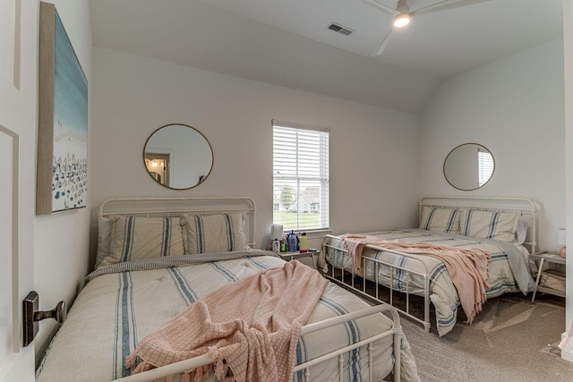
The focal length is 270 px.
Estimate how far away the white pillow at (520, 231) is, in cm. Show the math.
Edge pixels: (523, 219), (518, 245)
Physical size ≈ 30.7 cm
Apparent size = √((523 - 518)² + (245 - 219)²) = 26 px
Depth = focal length × physical size / apparent size = 270 × 30.7 / 26 = 318.8 cm
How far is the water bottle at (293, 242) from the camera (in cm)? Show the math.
Edge pixels: (292, 230), (293, 252)
Physical size ≈ 25.7 cm
Apparent size = √((293 - 292)² + (252 - 230)²) = 22 px
Depth = focal length × physical size / apparent size = 270 × 25.7 / 22 = 315.4 cm
